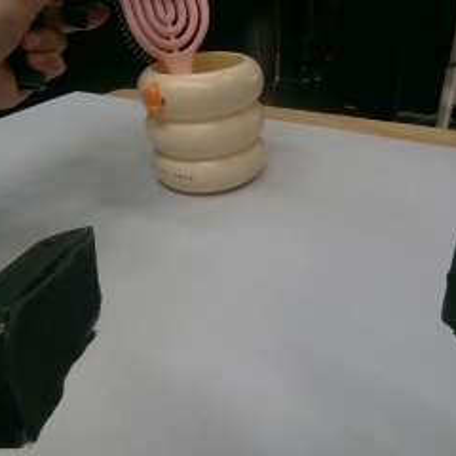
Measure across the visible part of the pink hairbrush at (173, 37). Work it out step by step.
Real size ≈ 5.4 cm
Endpoints: (135, 37), (204, 37)
Size in pixels = 204 - 135 = 69 px
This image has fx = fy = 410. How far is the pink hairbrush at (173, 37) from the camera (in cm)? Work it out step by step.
Distance from the camera = focal length * real size / size in pixels = 410 * 5.4 / 69 = 32.1 cm
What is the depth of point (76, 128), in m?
0.527
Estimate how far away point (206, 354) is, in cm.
21.2
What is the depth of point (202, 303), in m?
0.243
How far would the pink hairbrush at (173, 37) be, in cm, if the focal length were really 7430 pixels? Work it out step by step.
Distance from the camera = focal length * real size / size in pixels = 7430 * 5.4 / 69 = 581.5 cm
